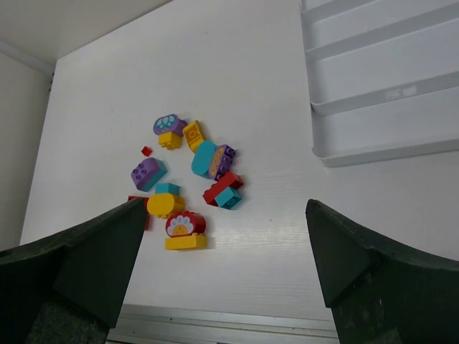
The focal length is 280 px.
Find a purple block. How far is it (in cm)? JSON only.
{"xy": [169, 123], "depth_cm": 54.2}
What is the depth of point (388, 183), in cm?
37.4
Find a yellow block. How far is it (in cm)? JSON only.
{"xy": [196, 240], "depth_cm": 45.5}
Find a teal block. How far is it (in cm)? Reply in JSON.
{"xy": [230, 196], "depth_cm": 44.3}
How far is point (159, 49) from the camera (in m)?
0.663
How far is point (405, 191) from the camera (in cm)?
36.2
